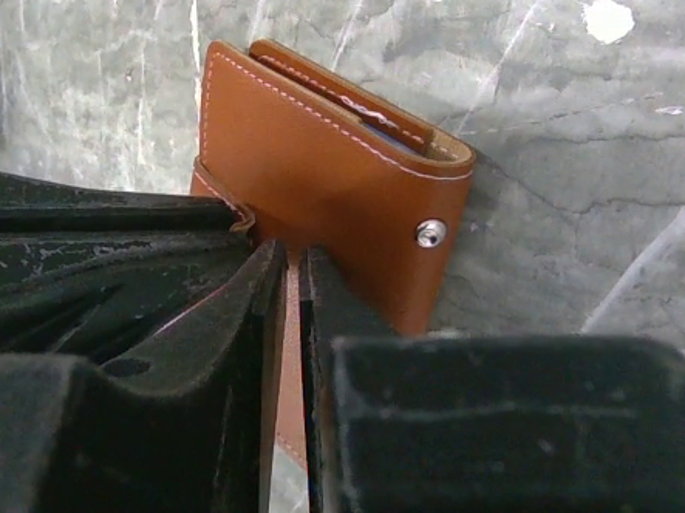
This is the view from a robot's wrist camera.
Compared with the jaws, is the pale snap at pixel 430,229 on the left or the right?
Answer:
Right, as far as I can tell.
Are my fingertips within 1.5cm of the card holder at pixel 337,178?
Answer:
No.
